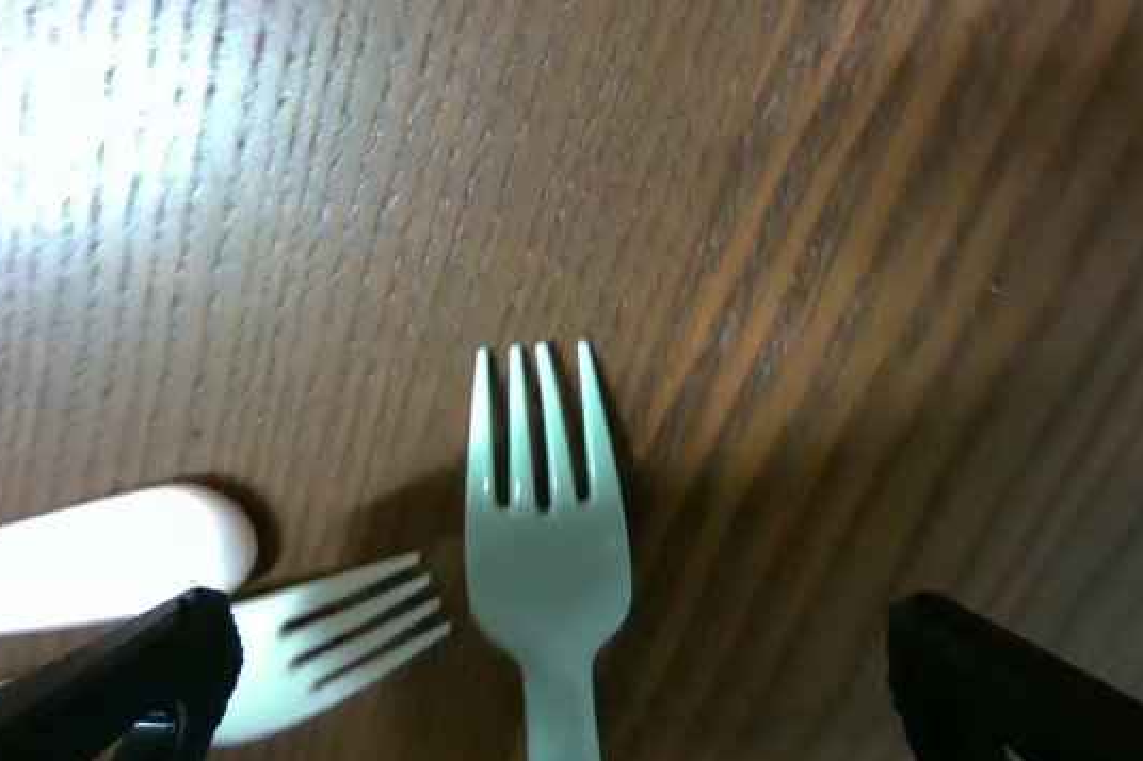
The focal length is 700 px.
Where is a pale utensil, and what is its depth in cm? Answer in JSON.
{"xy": [551, 583], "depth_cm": 11.6}
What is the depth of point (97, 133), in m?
0.097
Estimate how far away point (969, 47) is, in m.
0.096
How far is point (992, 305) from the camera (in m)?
0.109
